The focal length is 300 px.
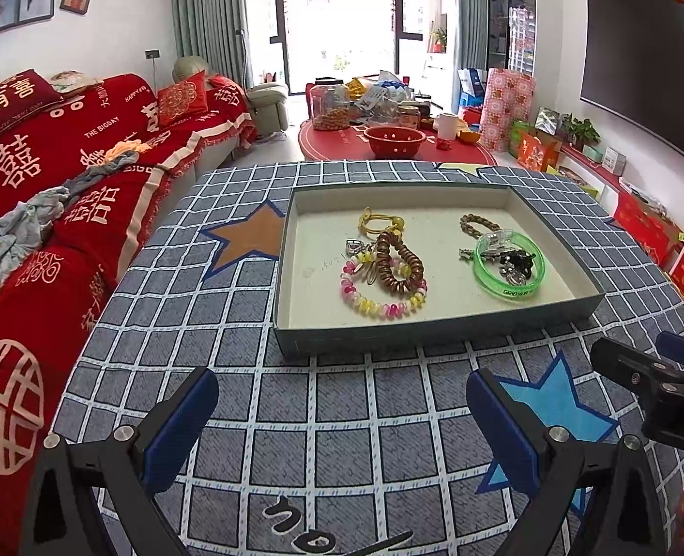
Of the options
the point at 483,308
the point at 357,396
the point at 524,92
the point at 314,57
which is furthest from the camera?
the point at 314,57

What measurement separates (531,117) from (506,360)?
9.280ft

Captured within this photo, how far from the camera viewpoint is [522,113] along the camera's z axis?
1.976 m

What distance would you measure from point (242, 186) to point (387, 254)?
0.302 meters

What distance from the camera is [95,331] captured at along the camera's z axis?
0.226 metres

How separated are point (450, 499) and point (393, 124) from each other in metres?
1.214

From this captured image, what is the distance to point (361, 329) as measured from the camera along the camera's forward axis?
0.621ft

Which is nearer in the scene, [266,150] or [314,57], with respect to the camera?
[266,150]

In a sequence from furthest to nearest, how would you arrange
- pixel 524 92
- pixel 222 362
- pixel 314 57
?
pixel 314 57 > pixel 524 92 > pixel 222 362

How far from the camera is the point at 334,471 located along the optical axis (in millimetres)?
150

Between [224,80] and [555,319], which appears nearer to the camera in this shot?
[555,319]

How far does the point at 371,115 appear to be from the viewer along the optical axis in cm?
117.8

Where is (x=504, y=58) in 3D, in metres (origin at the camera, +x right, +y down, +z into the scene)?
(1.641, -2.236, 2.089)

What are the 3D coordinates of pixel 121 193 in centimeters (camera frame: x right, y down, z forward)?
(-75.6, -29.5, 79.4)

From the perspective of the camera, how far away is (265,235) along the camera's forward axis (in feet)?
1.083

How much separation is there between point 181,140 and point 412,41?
417.1 cm

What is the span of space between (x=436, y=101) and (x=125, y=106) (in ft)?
12.620

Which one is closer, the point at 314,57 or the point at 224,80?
the point at 224,80

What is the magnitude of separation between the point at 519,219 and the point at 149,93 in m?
2.437

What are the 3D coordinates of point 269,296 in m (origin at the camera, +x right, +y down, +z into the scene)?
(-0.064, 0.016, 0.260)

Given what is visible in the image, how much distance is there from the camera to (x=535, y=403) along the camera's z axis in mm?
169

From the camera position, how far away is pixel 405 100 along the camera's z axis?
1.176 m

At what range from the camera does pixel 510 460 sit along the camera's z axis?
6.4cm
